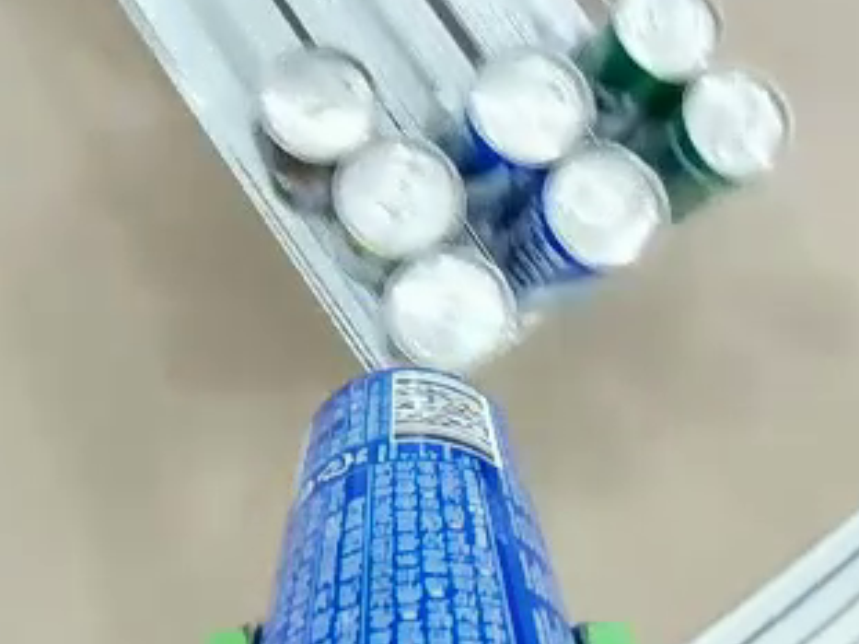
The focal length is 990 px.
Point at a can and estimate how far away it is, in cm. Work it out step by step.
Location: (319, 95)
Edge pixels: (260, 90), (350, 150)
Apparent size = sqrt((350 - 260)**2 + (150 - 90)**2) = 108 px
Real size ~ 4.6 cm
Depth = focal length * real size / apparent size = 990 * 4.6 / 108 = 42.2 cm
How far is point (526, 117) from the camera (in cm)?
39.4
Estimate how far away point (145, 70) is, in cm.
52.0
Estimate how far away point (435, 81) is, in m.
0.529
